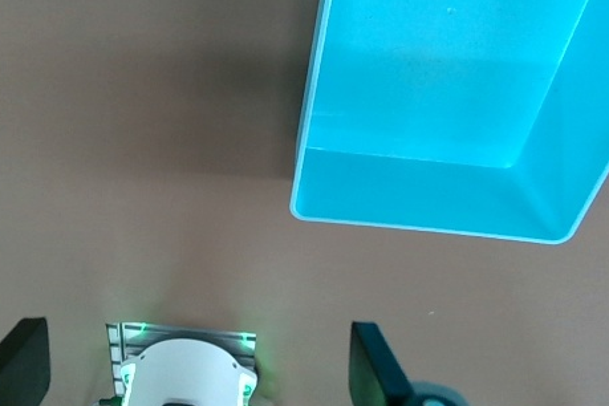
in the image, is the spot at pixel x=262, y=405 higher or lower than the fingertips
Lower.

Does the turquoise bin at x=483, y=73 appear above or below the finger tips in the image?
Above.

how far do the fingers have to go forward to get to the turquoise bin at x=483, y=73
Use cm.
About 30.7 cm.

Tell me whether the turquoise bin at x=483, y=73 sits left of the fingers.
No.

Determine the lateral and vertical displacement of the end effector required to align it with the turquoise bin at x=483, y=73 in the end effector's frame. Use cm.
Right 23.5 cm / up 9.2 cm.

